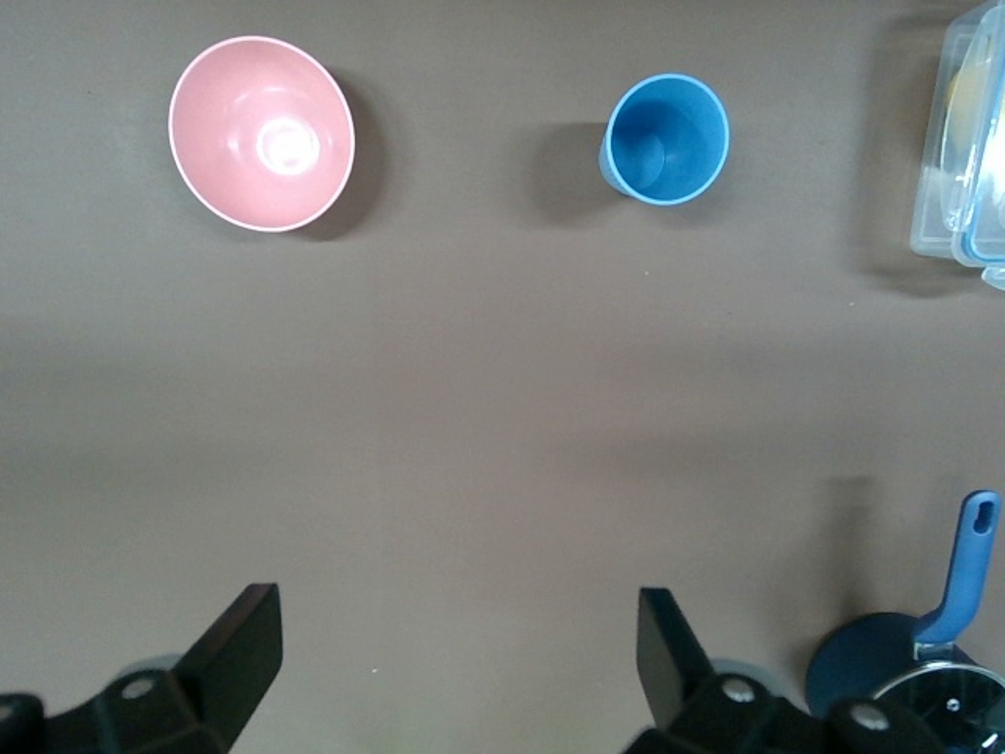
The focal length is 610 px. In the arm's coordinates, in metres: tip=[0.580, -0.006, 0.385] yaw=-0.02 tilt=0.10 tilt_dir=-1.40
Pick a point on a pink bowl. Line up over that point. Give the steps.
Pink bowl: at (259, 118)
Going straight down, the gripper lands at: (481, 355)
Error right in the image ≈ -0.171 m
Error up in the image ≈ 0.196 m
Image right, in the arm's axes = (cos(yaw), sin(yaw)) = (cos(-0.02), sin(-0.02)) = (1.000, -0.020)
Image up, in the arm's axes = (-sin(yaw), cos(yaw)) = (0.020, 1.000)
Move = error right × image right + error up × image up = -0.171 × (1.000, -0.020) + 0.196 × (0.020, 1.000) = (-0.167, 0.199) m
Target = tip + move = (0.580, -0.006) + (-0.167, 0.199) = (0.413, 0.193) m
Distance to move = √((-0.167)² + 0.199²) = 0.260 m
Lined up already (within 0.02 m)? 0.260 ≥ 0.02, so no
